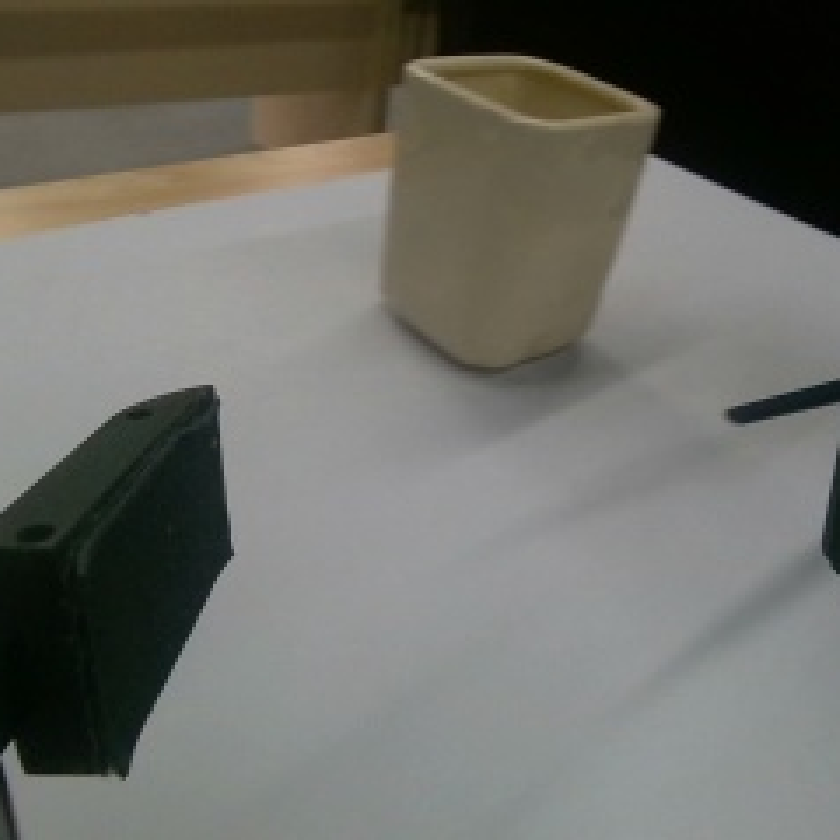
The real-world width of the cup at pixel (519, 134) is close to 9.7 cm.
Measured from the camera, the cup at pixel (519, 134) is 26.3 cm away.
